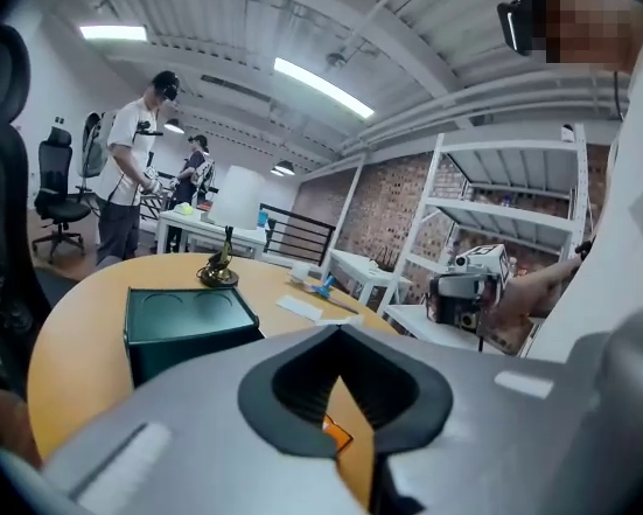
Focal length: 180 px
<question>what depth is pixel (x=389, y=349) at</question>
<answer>0.08 m</answer>
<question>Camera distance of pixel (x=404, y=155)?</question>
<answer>2.09 m</answer>
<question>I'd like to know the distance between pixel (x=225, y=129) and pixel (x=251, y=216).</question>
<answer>5.62 m</answer>
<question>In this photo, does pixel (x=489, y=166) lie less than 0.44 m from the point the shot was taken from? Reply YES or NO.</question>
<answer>NO</answer>
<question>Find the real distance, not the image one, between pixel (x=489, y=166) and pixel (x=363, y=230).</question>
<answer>1.87 m</answer>
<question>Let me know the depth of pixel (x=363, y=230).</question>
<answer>2.57 m</answer>
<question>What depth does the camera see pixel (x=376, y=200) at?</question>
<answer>2.45 m</answer>
